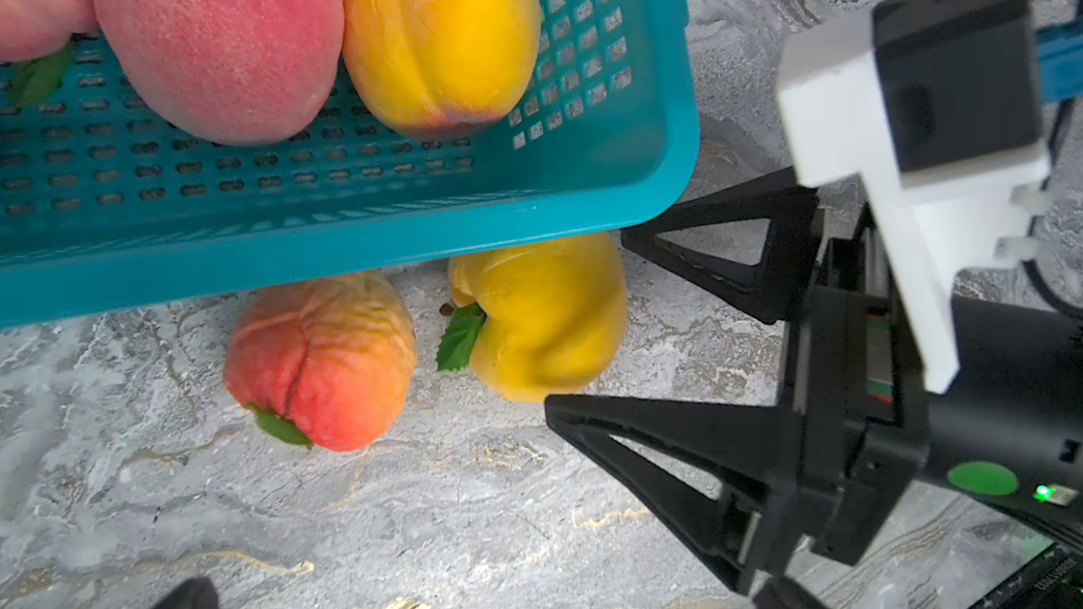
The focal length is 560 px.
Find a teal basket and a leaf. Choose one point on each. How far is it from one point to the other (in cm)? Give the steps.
Teal basket: pixel (112, 213), depth ~ 22.5 cm
Leaf: pixel (457, 345), depth ~ 21.5 cm
Offset in the image plane ~ 14.7 cm
Depth offset = 22.5 - 21.5 = 1.0 cm
Distance = sqrt(offset in the image plane**2 + depth offset**2) = sqrt(14.7**2 + 1.0**2) = 14.7 cm
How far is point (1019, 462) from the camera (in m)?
0.165
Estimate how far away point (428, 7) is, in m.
0.199
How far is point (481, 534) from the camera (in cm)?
26.8
